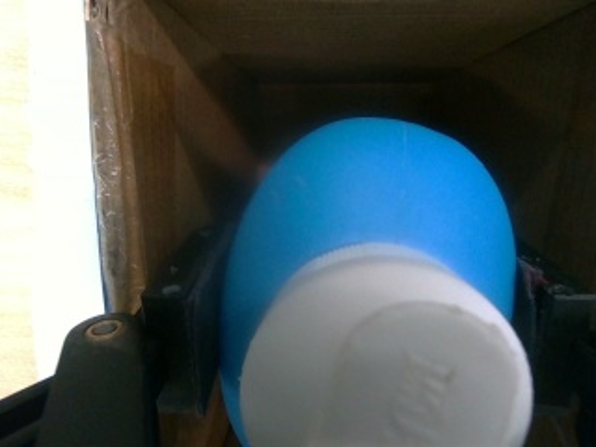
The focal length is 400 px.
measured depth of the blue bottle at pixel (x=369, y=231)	2.7 inches.
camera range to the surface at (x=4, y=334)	10.3 inches.
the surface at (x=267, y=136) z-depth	8.9 inches.
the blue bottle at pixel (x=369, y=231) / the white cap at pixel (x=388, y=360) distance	0.9 inches.
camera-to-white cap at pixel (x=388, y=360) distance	2.0 inches.
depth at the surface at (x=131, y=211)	2.6 inches.
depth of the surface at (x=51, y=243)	9.7 inches.
